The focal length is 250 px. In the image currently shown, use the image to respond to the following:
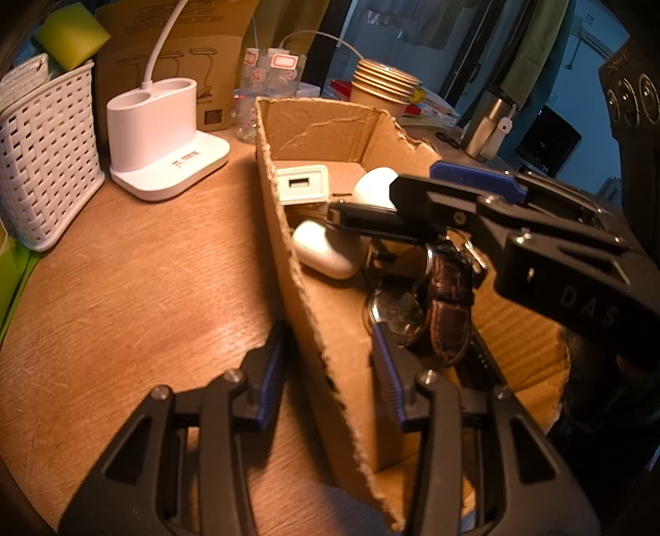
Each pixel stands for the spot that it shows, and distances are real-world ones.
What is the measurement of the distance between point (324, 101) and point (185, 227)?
0.516ft

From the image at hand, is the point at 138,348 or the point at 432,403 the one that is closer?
the point at 432,403

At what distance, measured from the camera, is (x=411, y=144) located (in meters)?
0.190

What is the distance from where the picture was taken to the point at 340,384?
119 mm

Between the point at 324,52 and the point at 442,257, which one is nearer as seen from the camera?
the point at 442,257

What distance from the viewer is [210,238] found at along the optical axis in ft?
0.503

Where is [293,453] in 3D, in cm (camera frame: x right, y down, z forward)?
(-1.6, 8.8, 9.4)

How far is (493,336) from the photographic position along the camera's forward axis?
5.15 inches

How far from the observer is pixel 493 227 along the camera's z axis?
0.227ft

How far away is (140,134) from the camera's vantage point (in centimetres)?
13.8

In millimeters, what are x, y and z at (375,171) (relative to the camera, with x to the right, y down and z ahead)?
(34, -68, 171)

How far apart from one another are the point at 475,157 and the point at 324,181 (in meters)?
0.463

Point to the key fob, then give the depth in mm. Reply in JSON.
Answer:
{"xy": [362, 221], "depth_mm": 128}

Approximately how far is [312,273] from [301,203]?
4.3cm

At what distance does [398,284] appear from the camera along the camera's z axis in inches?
5.92

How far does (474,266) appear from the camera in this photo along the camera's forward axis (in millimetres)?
111

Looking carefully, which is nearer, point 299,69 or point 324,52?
point 299,69

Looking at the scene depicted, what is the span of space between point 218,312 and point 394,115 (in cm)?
27.0
